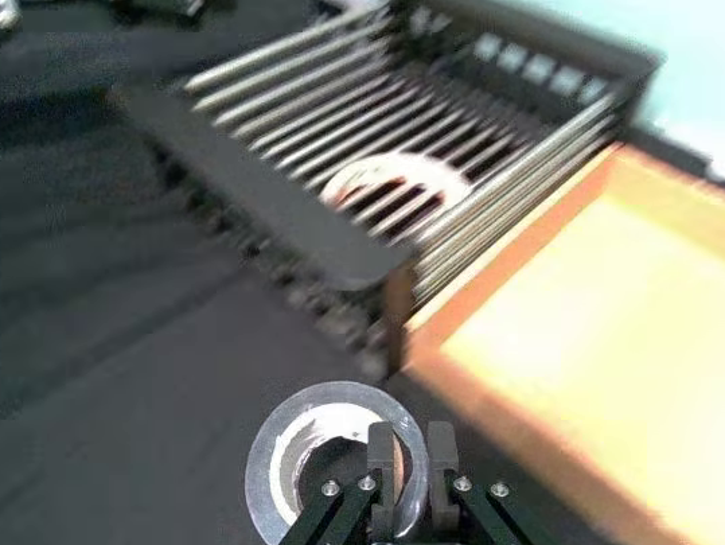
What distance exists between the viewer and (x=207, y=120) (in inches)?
11.22

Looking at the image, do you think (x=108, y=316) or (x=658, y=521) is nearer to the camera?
(x=658, y=521)

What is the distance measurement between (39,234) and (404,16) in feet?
1.028

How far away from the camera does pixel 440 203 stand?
0.353m

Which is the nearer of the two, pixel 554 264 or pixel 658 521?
pixel 658 521

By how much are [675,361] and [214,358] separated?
0.245 meters

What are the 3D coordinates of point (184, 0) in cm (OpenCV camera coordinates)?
(-10.7, -16.5, 32.7)

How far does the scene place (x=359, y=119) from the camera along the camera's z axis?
0.410 m

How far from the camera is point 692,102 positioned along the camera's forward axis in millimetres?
383

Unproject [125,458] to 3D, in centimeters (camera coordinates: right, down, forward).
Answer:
(-11.1, 8.7, 25.3)

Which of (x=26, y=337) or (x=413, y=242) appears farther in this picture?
(x=26, y=337)

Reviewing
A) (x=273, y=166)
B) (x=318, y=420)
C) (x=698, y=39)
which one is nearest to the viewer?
(x=318, y=420)

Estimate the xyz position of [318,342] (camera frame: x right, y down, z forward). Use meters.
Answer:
(-0.024, 0.038, 0.292)

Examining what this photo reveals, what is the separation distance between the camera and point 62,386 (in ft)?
0.921

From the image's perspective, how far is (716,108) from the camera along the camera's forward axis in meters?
0.371

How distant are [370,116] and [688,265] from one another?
0.248m

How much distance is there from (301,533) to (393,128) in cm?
33.1

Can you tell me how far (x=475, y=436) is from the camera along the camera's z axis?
250 millimetres

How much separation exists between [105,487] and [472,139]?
31.3cm

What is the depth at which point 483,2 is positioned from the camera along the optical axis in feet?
1.231

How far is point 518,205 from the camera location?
291mm

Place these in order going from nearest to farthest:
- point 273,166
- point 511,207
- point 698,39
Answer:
point 273,166 < point 511,207 < point 698,39

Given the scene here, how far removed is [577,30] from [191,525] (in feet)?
1.187
